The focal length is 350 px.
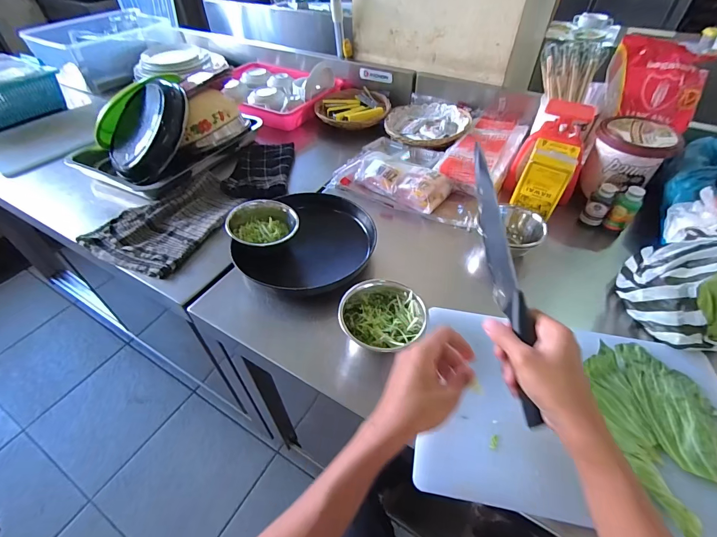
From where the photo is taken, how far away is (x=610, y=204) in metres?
0.59

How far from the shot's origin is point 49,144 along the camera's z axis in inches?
31.79

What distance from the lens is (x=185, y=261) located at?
22.22 inches

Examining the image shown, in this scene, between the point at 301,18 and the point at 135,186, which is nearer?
the point at 135,186

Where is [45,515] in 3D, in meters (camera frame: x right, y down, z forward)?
(-0.965, 0.762, 1.079)

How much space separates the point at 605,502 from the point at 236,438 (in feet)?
3.76

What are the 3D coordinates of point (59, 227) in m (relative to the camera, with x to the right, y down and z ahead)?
(-0.648, -0.088, 0.758)

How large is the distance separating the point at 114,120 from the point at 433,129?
68.6 cm

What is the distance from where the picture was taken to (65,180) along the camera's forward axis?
0.75 metres

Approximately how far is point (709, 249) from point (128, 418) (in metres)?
1.60

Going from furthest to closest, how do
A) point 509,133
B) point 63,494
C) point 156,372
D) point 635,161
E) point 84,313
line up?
point 84,313
point 156,372
point 63,494
point 509,133
point 635,161

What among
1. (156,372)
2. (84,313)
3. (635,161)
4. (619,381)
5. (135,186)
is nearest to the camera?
(619,381)

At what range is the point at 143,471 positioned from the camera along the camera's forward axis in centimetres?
113.6

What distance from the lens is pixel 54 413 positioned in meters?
1.29

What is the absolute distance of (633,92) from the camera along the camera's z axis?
2.198 feet

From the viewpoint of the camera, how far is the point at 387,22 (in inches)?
34.71

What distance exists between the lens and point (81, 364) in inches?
55.56

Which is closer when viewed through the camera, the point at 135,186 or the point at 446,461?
the point at 446,461

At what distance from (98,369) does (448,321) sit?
1524mm

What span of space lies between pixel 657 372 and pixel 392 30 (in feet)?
2.98

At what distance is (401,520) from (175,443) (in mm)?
778

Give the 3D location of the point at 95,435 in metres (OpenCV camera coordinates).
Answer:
(-0.919, 0.586, 1.222)

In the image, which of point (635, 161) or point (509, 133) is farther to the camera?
point (509, 133)
